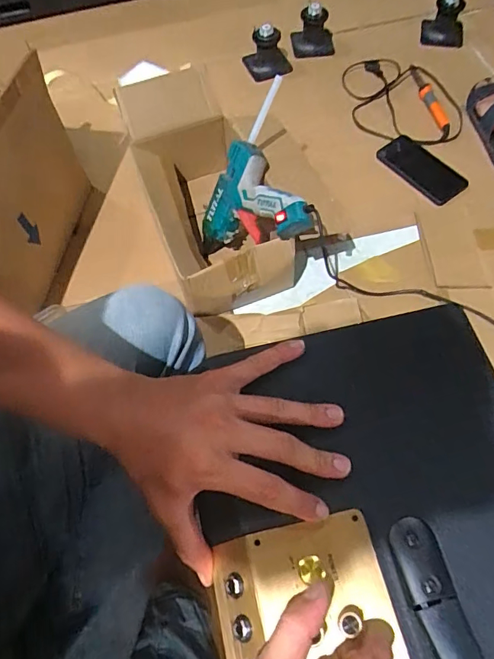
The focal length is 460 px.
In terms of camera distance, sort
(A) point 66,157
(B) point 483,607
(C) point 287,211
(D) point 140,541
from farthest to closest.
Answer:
(A) point 66,157 > (C) point 287,211 > (D) point 140,541 > (B) point 483,607

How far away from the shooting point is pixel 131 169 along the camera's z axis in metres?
0.830

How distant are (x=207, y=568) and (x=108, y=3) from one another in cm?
150.7

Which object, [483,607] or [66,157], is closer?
[483,607]

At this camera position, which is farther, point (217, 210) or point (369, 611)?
point (217, 210)

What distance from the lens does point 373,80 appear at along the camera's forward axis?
1032mm

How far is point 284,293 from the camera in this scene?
789 millimetres

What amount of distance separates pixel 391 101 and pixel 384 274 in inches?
18.26

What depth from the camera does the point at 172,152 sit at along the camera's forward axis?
2.773ft

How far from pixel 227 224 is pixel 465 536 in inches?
22.95

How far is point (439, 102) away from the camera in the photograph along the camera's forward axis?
96.2 centimetres

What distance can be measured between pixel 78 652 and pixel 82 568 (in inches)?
2.89

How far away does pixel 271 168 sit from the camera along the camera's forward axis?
2.449 ft

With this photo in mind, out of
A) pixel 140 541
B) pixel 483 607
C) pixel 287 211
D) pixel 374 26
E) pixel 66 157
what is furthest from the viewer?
pixel 374 26

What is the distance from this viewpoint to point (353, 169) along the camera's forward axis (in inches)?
36.90

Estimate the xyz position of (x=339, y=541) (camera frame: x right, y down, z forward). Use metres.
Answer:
(0.062, 0.142, 0.311)

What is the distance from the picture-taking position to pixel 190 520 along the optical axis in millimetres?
323

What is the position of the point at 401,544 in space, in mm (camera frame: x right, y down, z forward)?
(102, 141, 304)

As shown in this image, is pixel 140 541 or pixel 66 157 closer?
pixel 140 541

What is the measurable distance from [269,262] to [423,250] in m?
0.286

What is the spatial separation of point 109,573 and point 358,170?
81.9cm

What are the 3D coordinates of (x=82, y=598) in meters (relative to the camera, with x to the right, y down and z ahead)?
(-0.163, 0.266, 0.458)

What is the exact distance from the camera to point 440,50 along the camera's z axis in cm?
107.7
